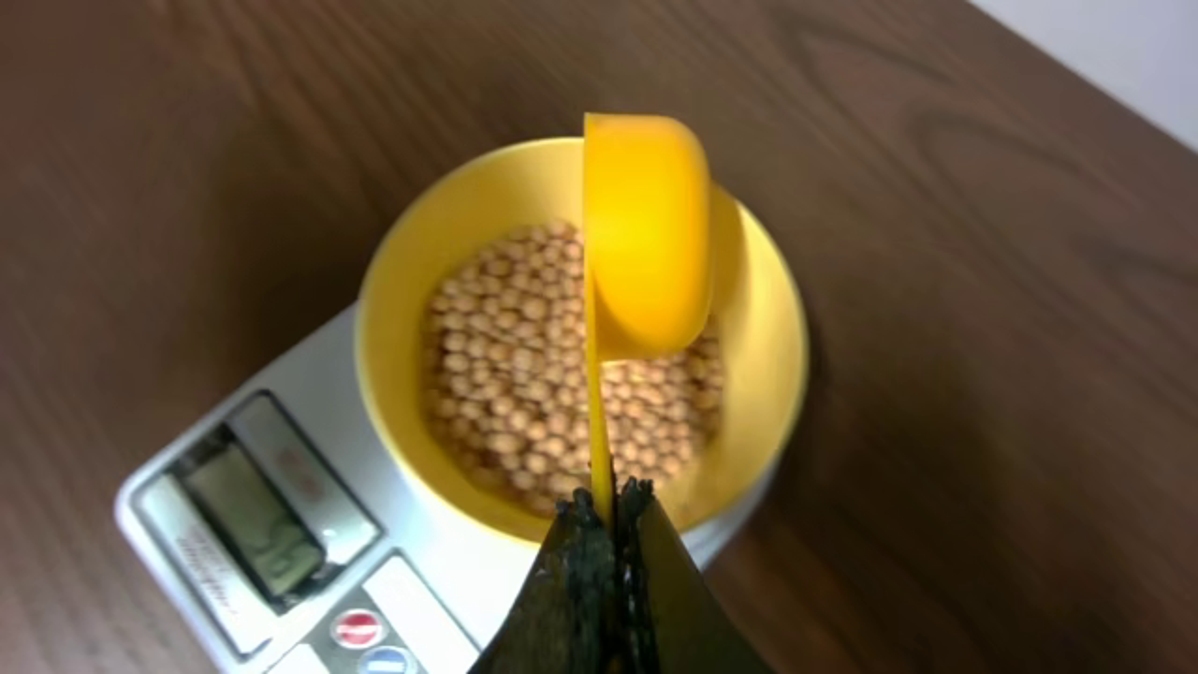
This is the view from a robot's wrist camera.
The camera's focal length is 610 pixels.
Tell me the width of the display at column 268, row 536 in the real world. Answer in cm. 2.0 cm
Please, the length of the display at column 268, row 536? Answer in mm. 51 mm
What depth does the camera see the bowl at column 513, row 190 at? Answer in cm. 19.5 cm
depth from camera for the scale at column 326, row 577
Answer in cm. 19.0 cm
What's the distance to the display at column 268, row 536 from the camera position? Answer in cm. 19.4 cm
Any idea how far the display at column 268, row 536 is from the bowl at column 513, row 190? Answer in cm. 13.6 cm
